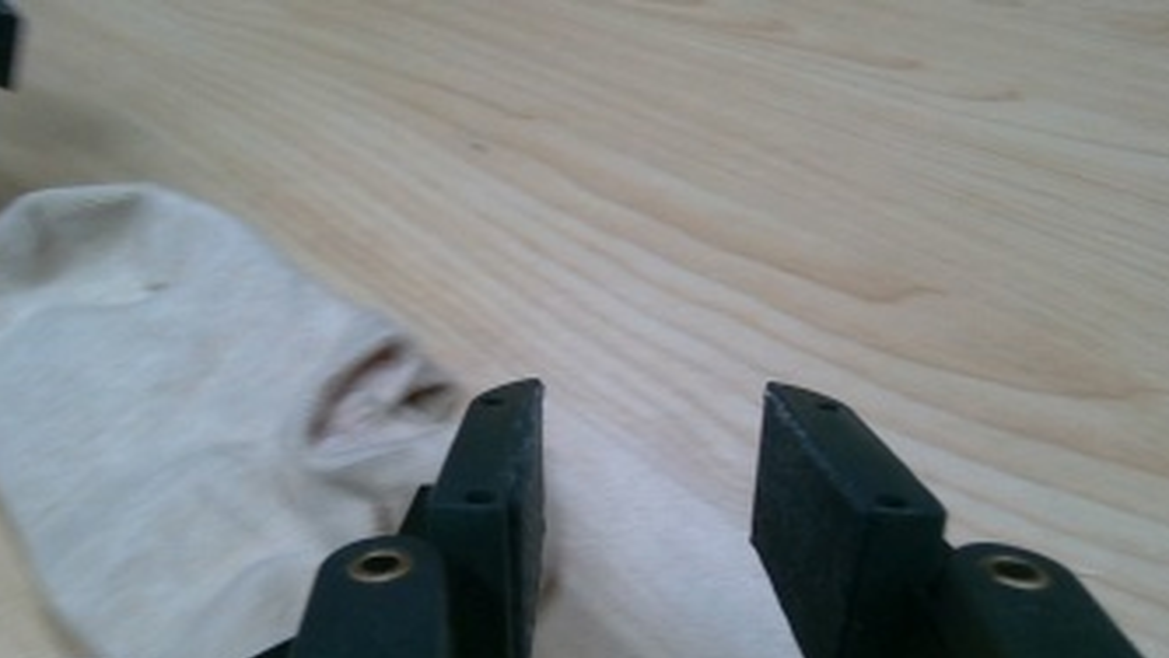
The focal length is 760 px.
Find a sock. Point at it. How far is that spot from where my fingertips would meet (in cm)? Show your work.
Where the fingertips would meet: pixel (650, 463), depth ≈ 11.2 cm
Sock: pixel (208, 411), depth ≈ 16.1 cm
Ahead = object depth − fingertip depth = 16.1 − 11.2 = 4.9 cm
Right of the fingertips ≈ -9.0 cm
Down from the fingertips ≈ -0.8 cm
Total distance = √(ahead² + right² + down²) = √(4.9² + (-9.0)² + (-0.8)²) = 10.3 cm
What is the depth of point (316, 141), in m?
0.243
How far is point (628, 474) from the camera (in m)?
0.160
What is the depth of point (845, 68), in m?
0.249
